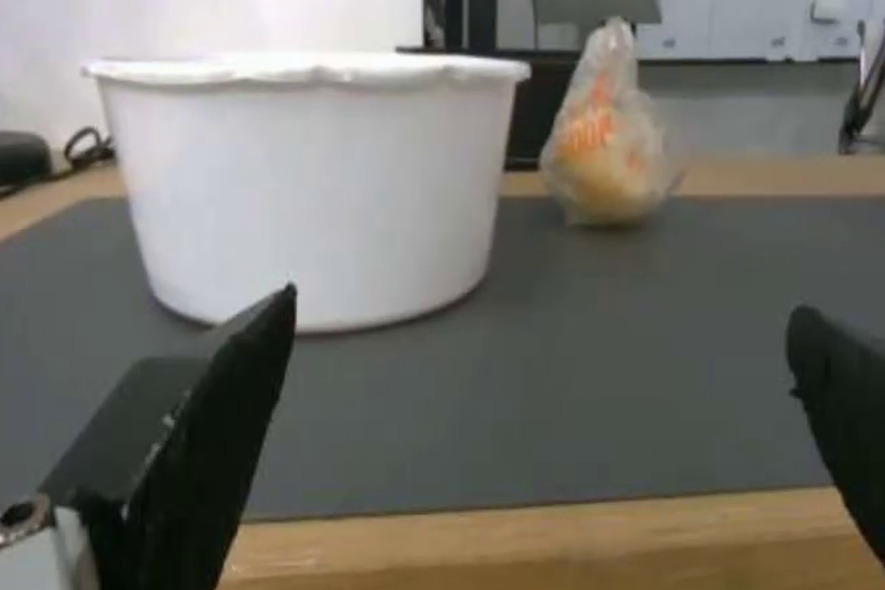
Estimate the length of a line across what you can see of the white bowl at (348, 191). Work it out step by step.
Actual size ~ 17.3 cm
Endpoints: (128, 194), (497, 190)
Apparent size = sqrt((497 - 128)**2 + (194 - 190)**2) = 369 px
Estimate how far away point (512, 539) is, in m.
0.191
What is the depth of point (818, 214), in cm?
52.8
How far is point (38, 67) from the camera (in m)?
0.743
